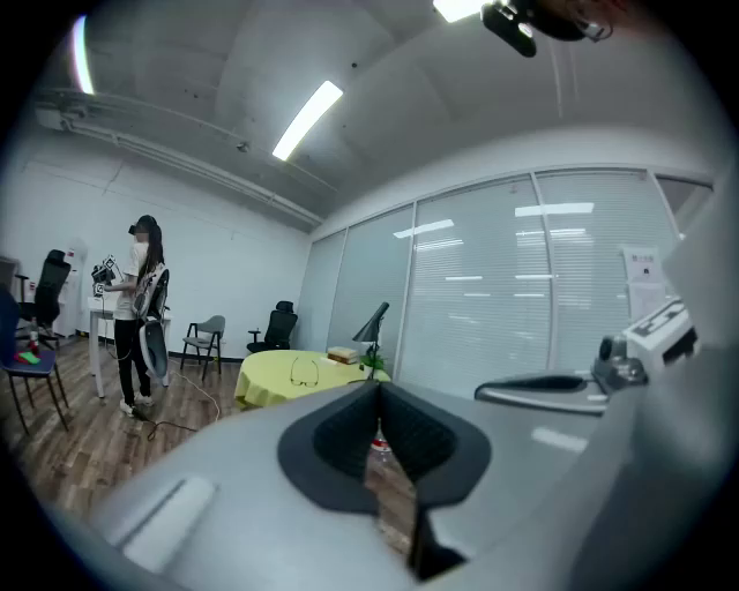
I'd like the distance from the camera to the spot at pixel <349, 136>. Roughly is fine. 2.1 m
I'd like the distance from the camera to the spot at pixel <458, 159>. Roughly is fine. 1.4 m
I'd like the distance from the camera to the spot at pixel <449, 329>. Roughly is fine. 1.2 m
